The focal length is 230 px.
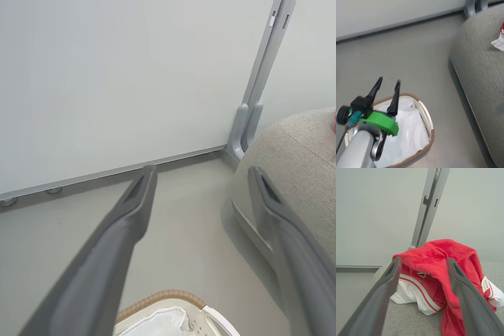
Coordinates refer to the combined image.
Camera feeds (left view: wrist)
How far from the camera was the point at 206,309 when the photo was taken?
0.330 m

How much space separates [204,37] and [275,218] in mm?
542

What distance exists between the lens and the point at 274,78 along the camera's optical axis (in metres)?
0.692

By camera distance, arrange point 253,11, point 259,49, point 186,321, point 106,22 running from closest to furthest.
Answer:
point 186,321 < point 106,22 < point 253,11 < point 259,49

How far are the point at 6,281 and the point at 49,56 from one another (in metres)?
0.445

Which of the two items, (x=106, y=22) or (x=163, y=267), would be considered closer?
(x=106, y=22)

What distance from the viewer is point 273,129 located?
0.442m

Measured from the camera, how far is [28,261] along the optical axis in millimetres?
516

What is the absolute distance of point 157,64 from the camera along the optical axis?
1.657ft

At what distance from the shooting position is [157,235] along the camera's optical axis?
0.589m

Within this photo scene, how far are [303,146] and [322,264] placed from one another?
384mm

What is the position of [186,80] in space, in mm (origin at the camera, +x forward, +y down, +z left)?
(562, -223, -47)

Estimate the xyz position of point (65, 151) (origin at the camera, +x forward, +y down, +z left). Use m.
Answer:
(0.546, -0.040, 0.233)

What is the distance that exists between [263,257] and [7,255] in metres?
0.589

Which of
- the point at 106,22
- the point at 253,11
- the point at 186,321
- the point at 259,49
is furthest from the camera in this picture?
the point at 259,49

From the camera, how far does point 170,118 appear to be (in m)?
0.619

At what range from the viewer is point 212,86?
61.3 centimetres

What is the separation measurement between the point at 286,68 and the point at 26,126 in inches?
29.15

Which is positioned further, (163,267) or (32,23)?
(163,267)

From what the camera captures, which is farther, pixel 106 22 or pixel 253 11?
pixel 253 11

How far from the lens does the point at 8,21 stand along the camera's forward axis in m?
0.357

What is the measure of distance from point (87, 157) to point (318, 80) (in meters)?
0.879

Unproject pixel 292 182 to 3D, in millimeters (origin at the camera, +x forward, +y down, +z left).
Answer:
(381, 26, -221)
